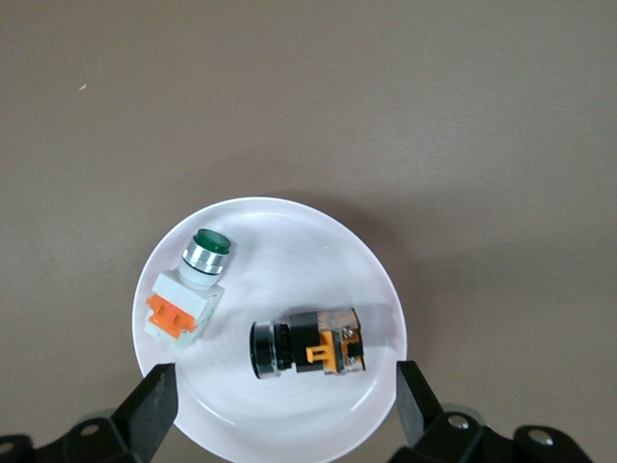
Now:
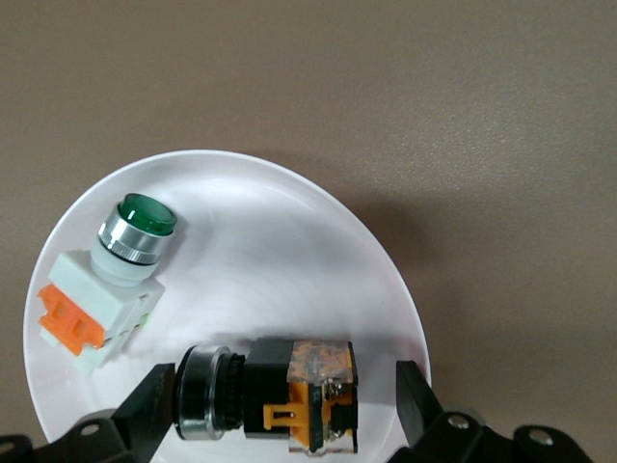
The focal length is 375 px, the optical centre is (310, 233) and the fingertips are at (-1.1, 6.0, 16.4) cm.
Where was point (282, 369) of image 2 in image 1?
[314, 327]
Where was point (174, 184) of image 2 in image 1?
[225, 220]
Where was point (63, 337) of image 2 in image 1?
[166, 327]
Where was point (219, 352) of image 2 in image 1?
[272, 324]
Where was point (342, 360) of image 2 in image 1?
[350, 317]
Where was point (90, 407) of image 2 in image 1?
[185, 372]
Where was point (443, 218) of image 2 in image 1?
[403, 221]
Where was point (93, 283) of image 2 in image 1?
[185, 289]
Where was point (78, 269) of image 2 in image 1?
[174, 282]
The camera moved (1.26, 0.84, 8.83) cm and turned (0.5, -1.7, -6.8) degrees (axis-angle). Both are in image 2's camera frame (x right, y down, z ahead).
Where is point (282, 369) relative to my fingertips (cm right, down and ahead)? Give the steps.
In image 1: (314, 327)
Lens distortion: small
Without the rotation = (314, 327) rotated by (-0.5, 1.7, 6.8) degrees = (314, 331)
Shift in y = 331 - 369 = -38 px
Pixels from centre = 331 - 233 = 98 px
Depth = (focal length * move down - pixels from centre * move ahead) / shift = (375 * 0.84 - 98 * 8.83) / (-38) = (315 - 865.34) / (-38) = -550.34 / (-38) = 14.5 cm
Right of the camera = (x - centre x) * depth / focal length = (282 - 310) * 14.5 / 375 = -1.1 cm
Down from the camera = (y - centre y) * depth / focal length = (369 - 233) * 14.5 / 375 = 5.3 cm
Offset = (right, down, depth) - fingertips = (-1.1, 5.3, 14.5) - (-1.1, 6.0, 16.4) = (0.0, -0.7, -1.9) cm
Would the fingertips close on that exact spot? yes
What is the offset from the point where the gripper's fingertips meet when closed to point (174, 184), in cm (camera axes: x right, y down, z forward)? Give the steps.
In image 1: (225, 220)
Lens distortion: small
Without the rotation = (225, 220) rotated by (-0.5, 1.7, 6.8) degrees = (239, 214)
Shift in x = 239 - 174 = 65 px
Pixels from centre = 239 - 310 = -71 px
Depth = (focal length * move right - pixels from centre * move ahead) / shift = (375 * 1.26 - (-71) * 8.83) / 65 = (472.5 - (-626.93)) / 65 = 1099.43 / 65 = 16.9 cm
Right of the camera = (x - centre x) * depth / focal length = (174 - 310) * 16.9 / 375 = -6.1 cm
Down from the camera = (y - centre y) * depth / focal length = (184 - 233) * 16.9 / 375 = -2.2 cm
Offset = (right, down, depth) - fingertips = (-6.1, -2.2, 16.9) - (-1.1, 6.0, 16.4) = (-5.0, -8.2, 0.5) cm
Would the fingertips close on that exact spot? no
